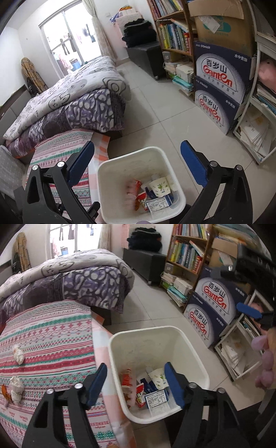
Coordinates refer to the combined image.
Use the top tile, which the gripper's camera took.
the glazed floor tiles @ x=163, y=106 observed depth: 32.2 inches
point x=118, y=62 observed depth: 86.9 inches
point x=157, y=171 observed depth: 16.2 inches
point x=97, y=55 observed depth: 83.6 inches
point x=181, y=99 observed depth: 32.3 inches
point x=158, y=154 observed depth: 12.0 inches
